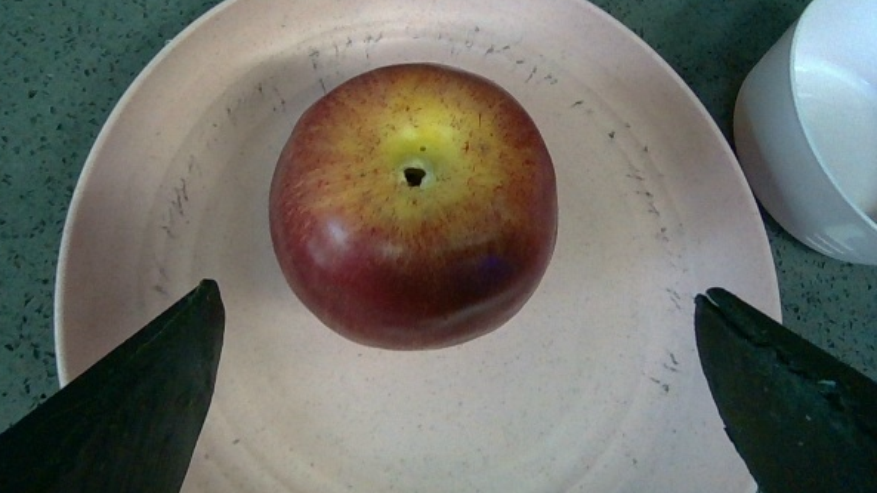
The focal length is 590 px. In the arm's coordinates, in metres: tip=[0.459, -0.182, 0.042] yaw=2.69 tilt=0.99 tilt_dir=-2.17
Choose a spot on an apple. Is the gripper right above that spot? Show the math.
Apple: pixel (413, 205)
Spot straight below the gripper: (402, 345)
Error right in the picture ≈ -0.003 m
Error up in the picture ≈ 0.026 m
Picture right, in the arm's axes = (cos(yaw), sin(yaw)) = (cos(2.69), sin(2.69)) = (-0.900, 0.436)
Picture up, in the arm's axes = (-sin(yaw), cos(yaw)) = (-0.436, -0.900)
Move = error right × picture right + error up × picture up = -0.003 × (-0.900, 0.436) + 0.026 × (-0.436, -0.900) = (-0.009, -0.025) m
Target = tip + move = (0.459, -0.182) + (-0.009, -0.025) = (0.450, -0.207) m
Distance to move = √((-0.009)² + (-0.025)²) = 0.027 m
Lined up (within 0.02 m)? 0.027 ≥ 0.02, so no
